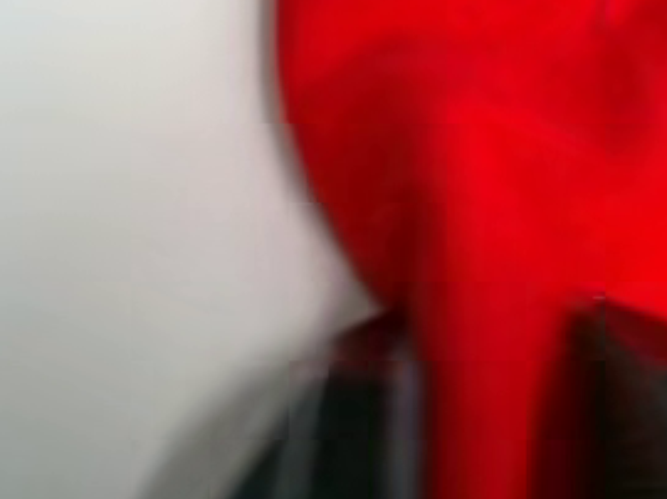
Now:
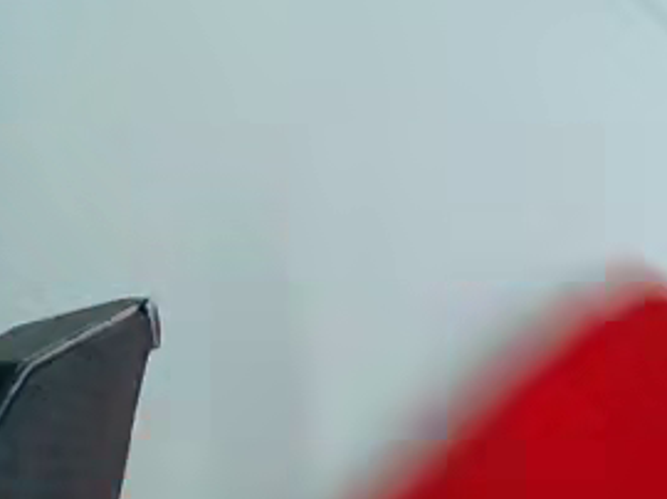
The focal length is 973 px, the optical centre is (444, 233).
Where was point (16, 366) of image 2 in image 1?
on the gripper
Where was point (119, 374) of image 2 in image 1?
on the gripper
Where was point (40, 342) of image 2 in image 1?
on the gripper
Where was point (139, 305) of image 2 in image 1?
on the gripper
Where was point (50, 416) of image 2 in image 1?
on the gripper
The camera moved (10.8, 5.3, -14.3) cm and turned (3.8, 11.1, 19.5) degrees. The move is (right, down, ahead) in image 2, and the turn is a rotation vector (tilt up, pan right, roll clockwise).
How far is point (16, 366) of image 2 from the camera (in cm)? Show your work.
In image 1: it moves with the camera, so can't triangulate
Depth: about 7.3 cm
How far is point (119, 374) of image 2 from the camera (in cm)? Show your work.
In image 1: it moves with the camera, so can't triangulate
Depth: about 9.3 cm
